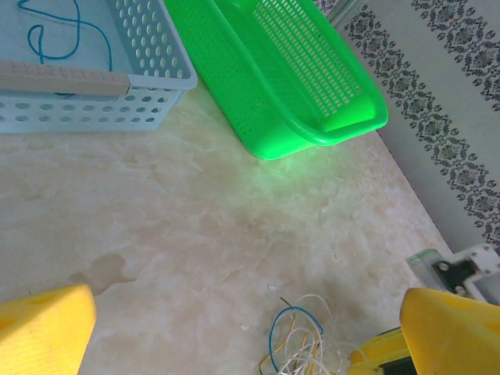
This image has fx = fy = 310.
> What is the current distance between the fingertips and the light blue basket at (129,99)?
approx 8.4 inches
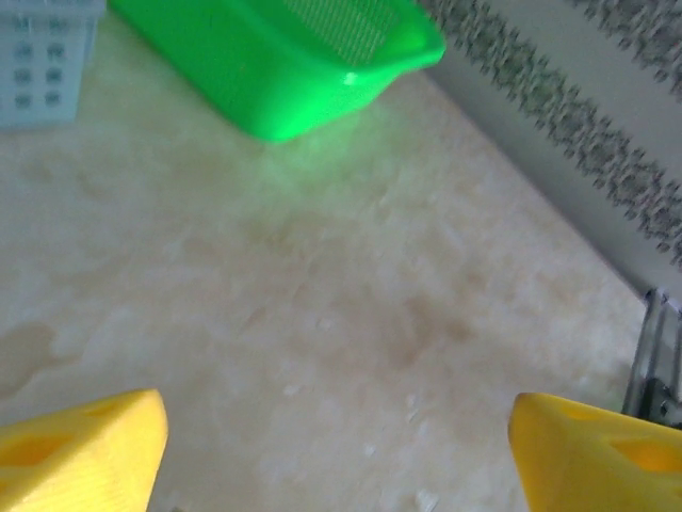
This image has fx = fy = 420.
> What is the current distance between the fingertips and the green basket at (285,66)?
approx 9.3 inches
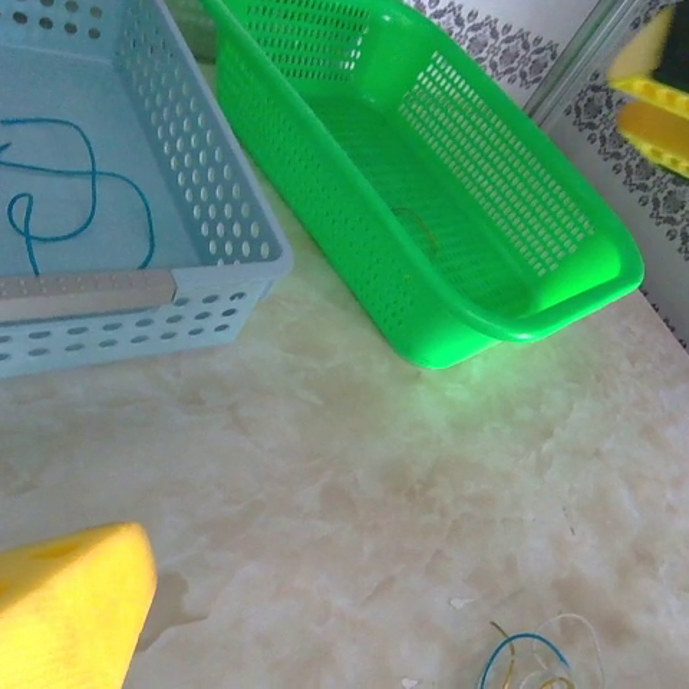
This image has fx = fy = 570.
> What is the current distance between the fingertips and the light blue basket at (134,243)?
approx 12.8 inches
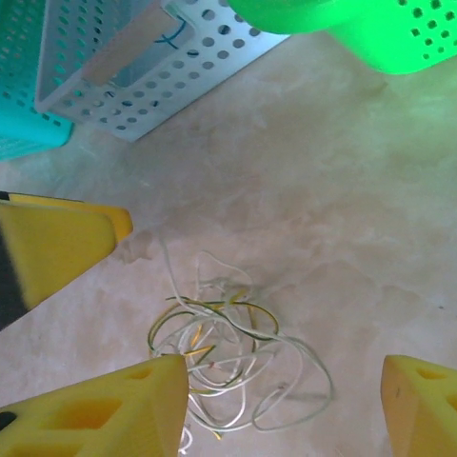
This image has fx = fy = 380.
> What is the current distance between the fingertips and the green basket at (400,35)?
approx 5.9 inches
